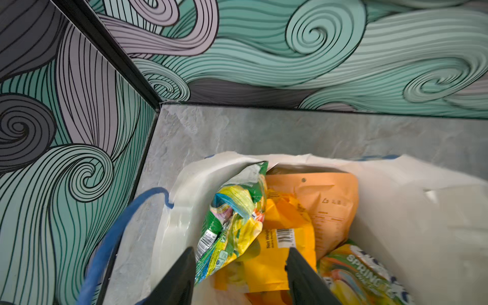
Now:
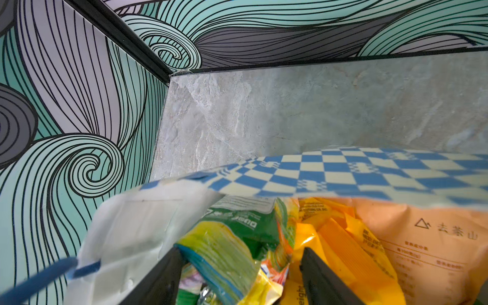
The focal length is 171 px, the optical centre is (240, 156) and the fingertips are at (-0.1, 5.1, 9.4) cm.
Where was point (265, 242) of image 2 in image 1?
[255, 197]
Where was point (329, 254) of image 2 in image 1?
[280, 215]
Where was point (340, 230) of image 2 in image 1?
[286, 203]
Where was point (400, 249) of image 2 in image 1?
[316, 216]
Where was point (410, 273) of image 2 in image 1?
[320, 227]
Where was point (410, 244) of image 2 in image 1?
[320, 212]
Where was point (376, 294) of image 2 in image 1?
[301, 231]
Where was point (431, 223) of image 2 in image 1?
[329, 199]
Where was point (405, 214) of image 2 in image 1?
[318, 197]
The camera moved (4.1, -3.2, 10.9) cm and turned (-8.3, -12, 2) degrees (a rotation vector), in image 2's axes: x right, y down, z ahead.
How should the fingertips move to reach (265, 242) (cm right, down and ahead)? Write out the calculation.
Match in image 1: (255, 197)
Lens distortion: small
With the camera's turn undone = (255, 197) rotated by (8.3, 12, -2) degrees = (293, 171)
Shift in y = 171 − 242 = -71 px
Pixels from centre = 171 − 156 = 15 px
Depth = (focal length × move down − pixels from centre × move ahead) ÷ shift = (171 × (-3.2) − 15 × 10.9) ÷ (-71) = (-547.2 − 163.5) ÷ (-71) = -710.7 ÷ (-71) = 10.0 cm
Right of the camera ≈ 1.4 cm
Down from the camera ≈ 4.7 cm
From the fingertips = (right, down, depth) − fingertips = (1.4, 4.7, 10.0) − (-0.1, 5.1, 9.4) = (1.5, -0.4, 0.6) cm
Between the fingers? maybe
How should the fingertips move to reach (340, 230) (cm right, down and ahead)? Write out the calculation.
Match in image 1: (286, 203)
Lens distortion: small
With the camera's turn undone = (286, 203) rotated by (8.3, 12, -2) degrees = (327, 178)
Shift in y = 178 − 230 = -52 px
Pixels from centre = 178 − 156 = 22 px
Depth = (focal length × move down − pixels from centre × move ahead) ÷ shift = (171 × (-3.2) − 22 × 10.9) ÷ (-52) = (-547.2 − 239.8) ÷ (-52) = -787 ÷ (-52) = 15.1 cm
Right of the camera ≈ 8.8 cm
Down from the camera ≈ 6.1 cm
From the fingertips = (right, down, depth) − fingertips = (8.8, 6.1, 15.1) − (-0.1, 5.1, 9.4) = (8.9, 1.0, 5.7) cm
Between the fingers? no
